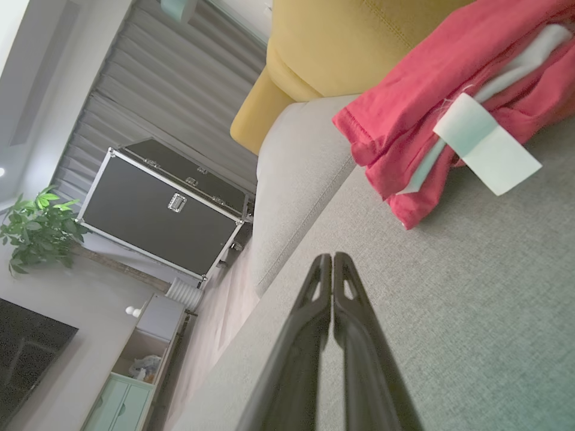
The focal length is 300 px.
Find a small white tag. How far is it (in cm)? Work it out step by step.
Position in the image: (489, 150)
Endpoints: (448, 109), (521, 182)
Span in the image = √((521 - 448)² + (182 - 109)²) = 103 px
Actual span ≈ 5.6 cm
Distance from the camera = focal length × actual span / span in the image = 300 × 5.6 / 103 = 16.3 cm
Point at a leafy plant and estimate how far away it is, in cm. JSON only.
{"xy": [42, 231], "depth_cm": 263.7}
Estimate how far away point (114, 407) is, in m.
1.889
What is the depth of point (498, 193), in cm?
15.3
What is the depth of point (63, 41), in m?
2.675
